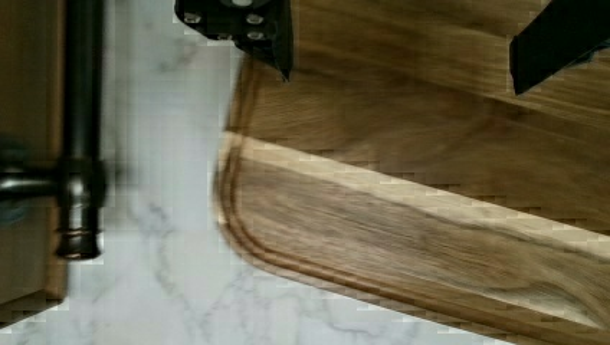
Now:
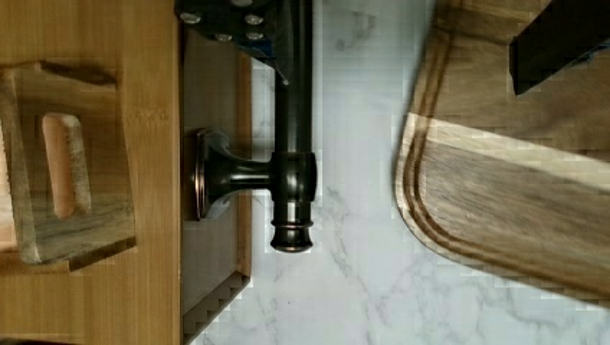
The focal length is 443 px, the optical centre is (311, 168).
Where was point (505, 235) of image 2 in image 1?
[314, 245]
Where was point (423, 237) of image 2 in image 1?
[239, 249]
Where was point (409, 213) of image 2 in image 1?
[225, 225]
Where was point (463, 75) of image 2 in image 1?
[274, 98]
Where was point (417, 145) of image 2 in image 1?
[233, 162]
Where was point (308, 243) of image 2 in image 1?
[97, 251]
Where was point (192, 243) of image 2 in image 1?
out of view
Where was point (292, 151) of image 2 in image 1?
[77, 157]
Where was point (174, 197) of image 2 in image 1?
out of view
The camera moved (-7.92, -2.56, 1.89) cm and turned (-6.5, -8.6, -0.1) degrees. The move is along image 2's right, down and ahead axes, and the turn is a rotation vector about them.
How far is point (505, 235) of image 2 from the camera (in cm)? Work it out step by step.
Match in image 1: (314, 245)
Lens distortion: small
Without the rotation = (314, 245) rotated by (6.5, 8.6, 0.1) degrees = (381, 195)
Disparity in x = 381 - 505 = -124 px
Pixels from centre = 381 - 311 = 70 px
Depth = (focal length * move right - pixels from centre * move ahead) / disparity = (443 * (-7.92) - 70 * 1.89) / (-124) = (-3508.56 - 132.3) / (-124) = -3640.86 / (-124) = 29.4 cm
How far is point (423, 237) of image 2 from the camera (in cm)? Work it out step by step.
Match in image 1: (239, 249)
Lens distortion: small
Without the rotation = (239, 249) rotated by (6.5, 8.6, 0.1) degrees = (307, 197)
Disparity in x = 307 - 423 = -116 px
Pixels from centre = 307 - 311 = -4 px
Depth = (focal length * move right - pixels from centre * move ahead) / disparity = (443 * (-7.92) - (-4) * 1.89) / (-116) = (-3508.56 - (-7.56)) / (-116) = -3501 / (-116) = 30.2 cm
